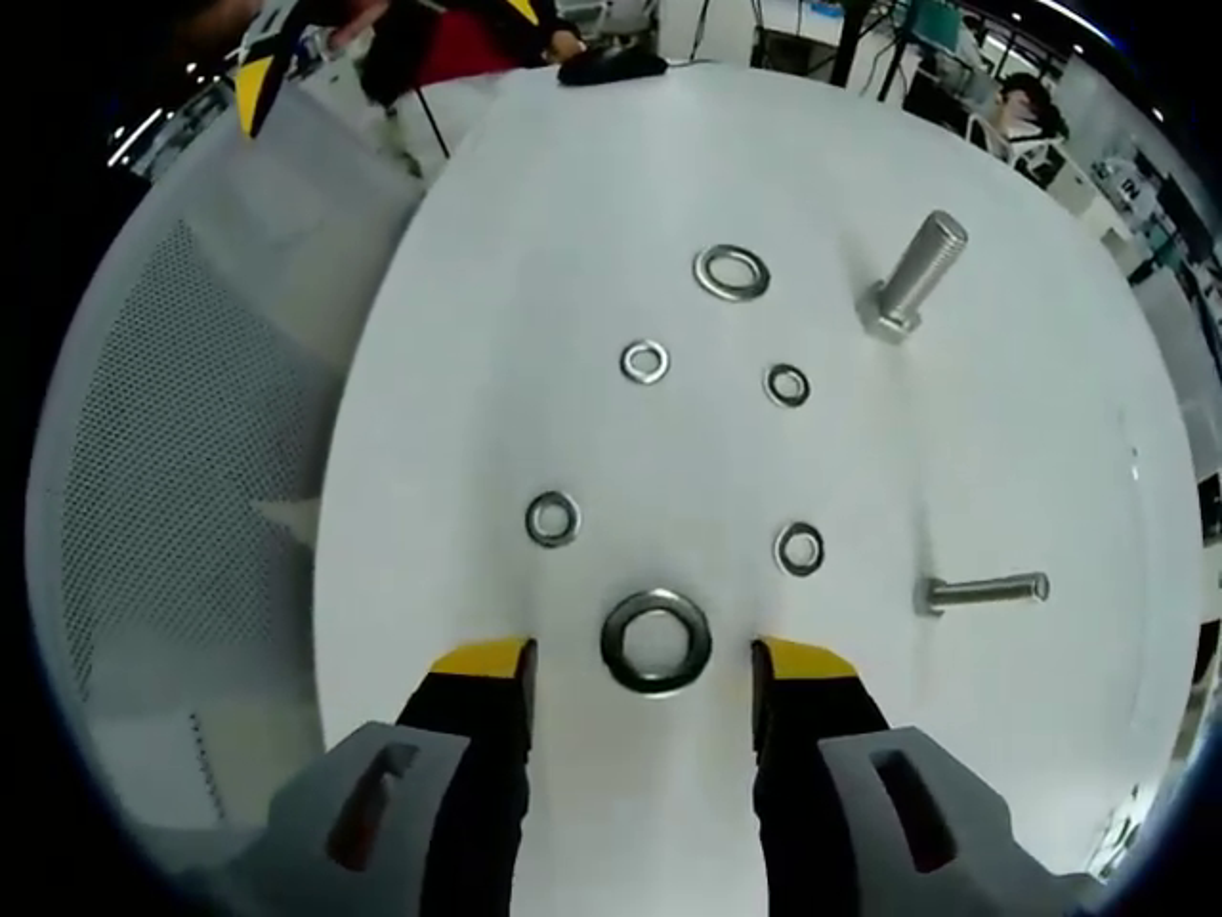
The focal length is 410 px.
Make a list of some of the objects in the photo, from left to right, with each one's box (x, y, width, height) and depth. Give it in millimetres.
- metal washer: [525, 491, 55, 57]; 136 mm
- metal washer: [600, 588, 112, 109]; 121 mm
- metal washer: [693, 245, 78, 57]; 166 mm
- silver metal bolt: [869, 210, 99, 132]; 112 mm

